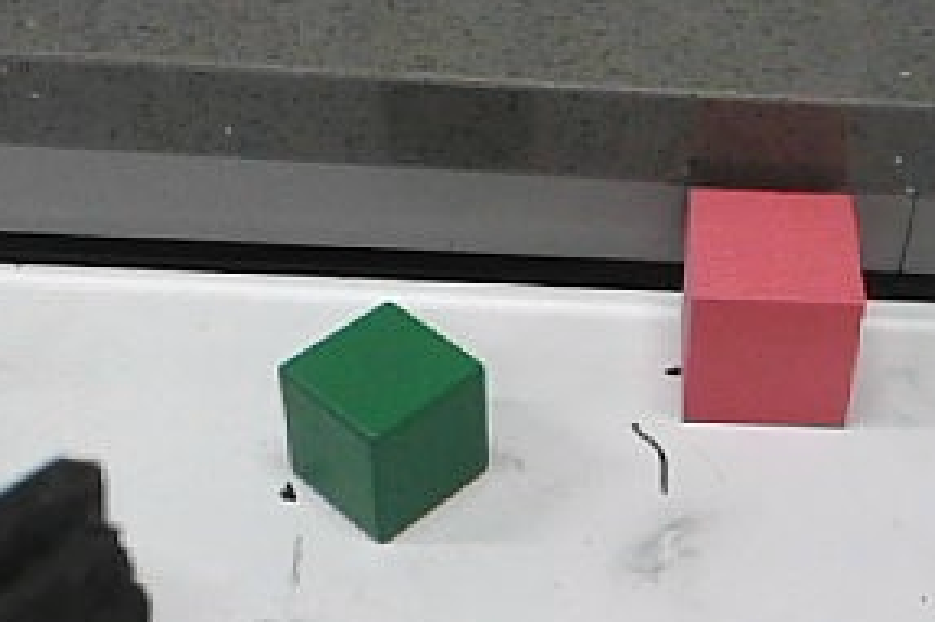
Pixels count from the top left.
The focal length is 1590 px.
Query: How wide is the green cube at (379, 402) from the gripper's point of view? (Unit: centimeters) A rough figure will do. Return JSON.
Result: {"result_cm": 7}
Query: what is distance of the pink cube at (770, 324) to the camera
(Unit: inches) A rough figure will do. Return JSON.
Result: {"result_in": 21}
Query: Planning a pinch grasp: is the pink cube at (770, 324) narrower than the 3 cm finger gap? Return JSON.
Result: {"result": false}
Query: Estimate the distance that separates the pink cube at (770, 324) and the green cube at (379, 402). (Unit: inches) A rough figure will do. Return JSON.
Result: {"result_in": 5}
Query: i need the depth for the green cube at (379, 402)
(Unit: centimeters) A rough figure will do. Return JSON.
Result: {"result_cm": 50}
